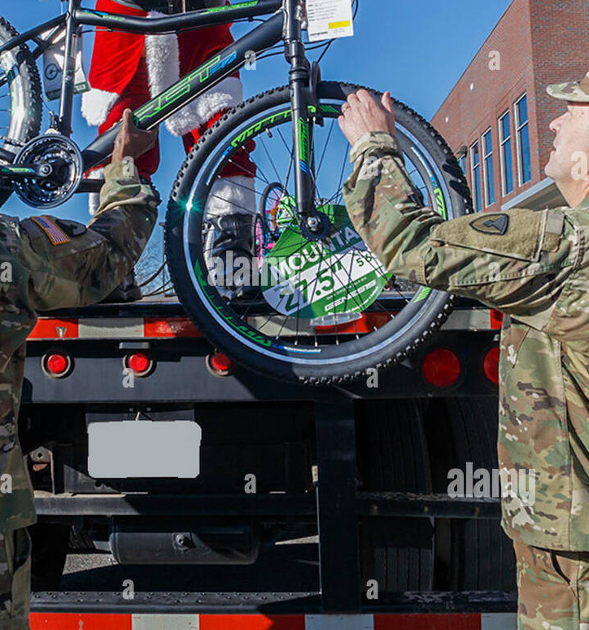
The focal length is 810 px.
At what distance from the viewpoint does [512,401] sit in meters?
2.07

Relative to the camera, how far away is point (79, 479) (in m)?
3.10

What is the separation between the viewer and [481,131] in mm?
32526

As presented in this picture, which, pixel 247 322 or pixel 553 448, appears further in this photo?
pixel 247 322

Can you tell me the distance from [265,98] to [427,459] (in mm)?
1425

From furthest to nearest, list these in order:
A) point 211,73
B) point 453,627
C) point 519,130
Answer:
point 519,130 → point 211,73 → point 453,627

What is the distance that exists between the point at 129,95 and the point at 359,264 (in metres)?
1.72

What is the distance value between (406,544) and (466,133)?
110 ft

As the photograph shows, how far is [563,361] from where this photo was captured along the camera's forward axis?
198 cm

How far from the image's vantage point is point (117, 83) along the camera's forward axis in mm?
3903

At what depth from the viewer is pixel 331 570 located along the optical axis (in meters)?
2.70

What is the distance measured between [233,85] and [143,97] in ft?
1.46

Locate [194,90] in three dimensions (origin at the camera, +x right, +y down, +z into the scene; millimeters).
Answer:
(-412, -918, 3308)

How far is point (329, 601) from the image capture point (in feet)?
8.78

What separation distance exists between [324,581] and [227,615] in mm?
336

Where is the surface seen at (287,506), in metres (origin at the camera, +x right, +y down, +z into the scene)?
(-0.03, 0.68, 2.91)

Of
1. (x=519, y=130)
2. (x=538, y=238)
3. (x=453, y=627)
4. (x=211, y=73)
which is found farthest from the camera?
(x=519, y=130)

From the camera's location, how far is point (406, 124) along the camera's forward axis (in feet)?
8.85

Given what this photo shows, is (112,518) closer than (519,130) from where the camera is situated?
Yes

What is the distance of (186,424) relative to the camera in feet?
9.37

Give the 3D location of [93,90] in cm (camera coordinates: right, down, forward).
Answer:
(-99, -111, 398)

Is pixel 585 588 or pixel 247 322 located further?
pixel 247 322

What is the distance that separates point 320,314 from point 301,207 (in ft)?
1.25
